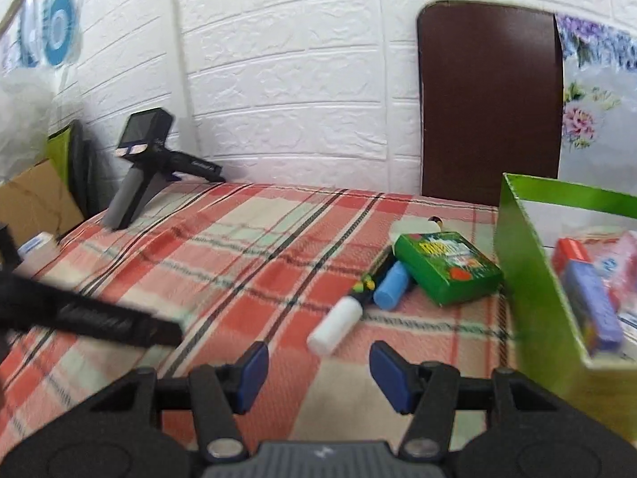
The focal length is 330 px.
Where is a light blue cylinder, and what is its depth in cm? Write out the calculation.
Pixel: (390, 291)
Edge pixels: (382, 279), (404, 294)
Apparent size = √((404 − 382)² + (294 − 279)²) = 27 px
Real size ≈ 1.8 cm
Depth = focal length × real size / apparent size = 330 × 1.8 / 27 = 22.0 cm
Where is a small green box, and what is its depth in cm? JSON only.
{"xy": [447, 268], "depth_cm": 20.7}
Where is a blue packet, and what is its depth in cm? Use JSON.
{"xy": [595, 312], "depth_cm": 11.6}
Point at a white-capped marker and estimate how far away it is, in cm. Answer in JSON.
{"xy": [351, 310], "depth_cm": 20.7}
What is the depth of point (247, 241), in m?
0.322
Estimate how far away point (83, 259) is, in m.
0.335
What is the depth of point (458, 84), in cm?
31.0
